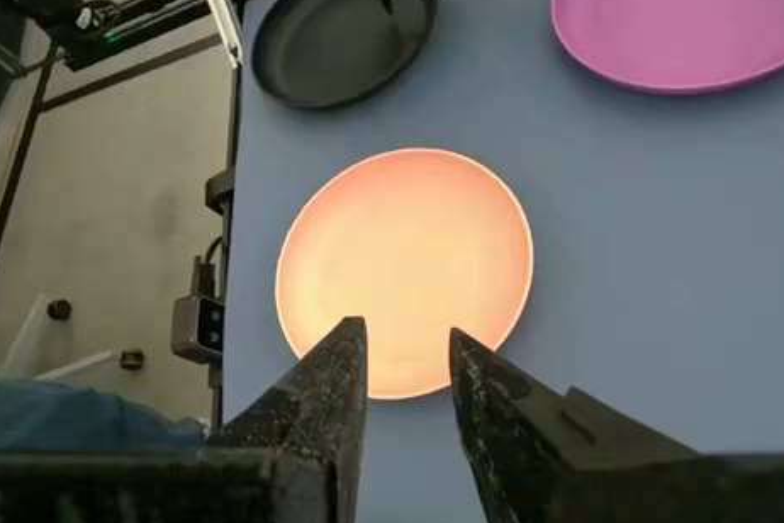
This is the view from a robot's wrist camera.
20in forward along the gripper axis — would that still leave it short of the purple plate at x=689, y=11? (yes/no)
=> No
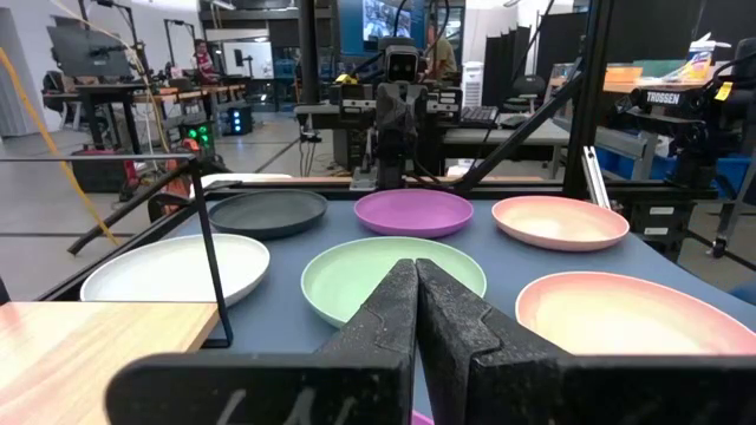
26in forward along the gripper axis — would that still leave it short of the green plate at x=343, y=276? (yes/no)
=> No
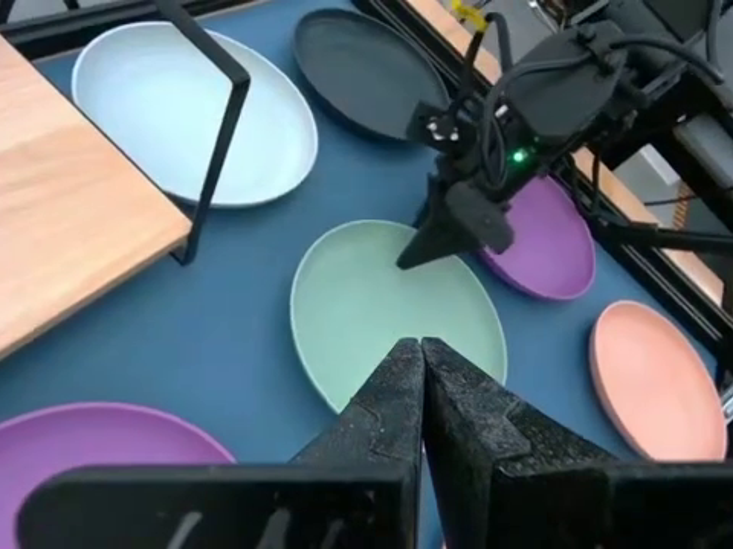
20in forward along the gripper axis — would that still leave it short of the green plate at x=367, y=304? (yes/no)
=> No
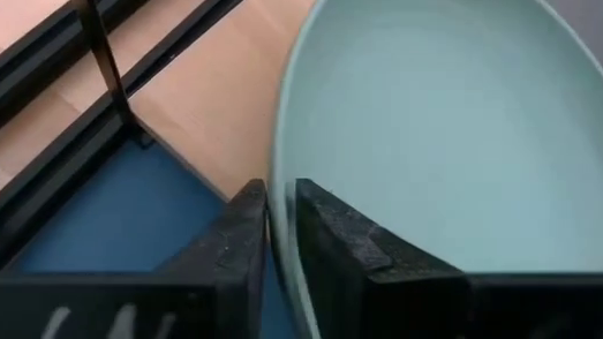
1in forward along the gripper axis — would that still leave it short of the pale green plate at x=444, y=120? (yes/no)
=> Yes
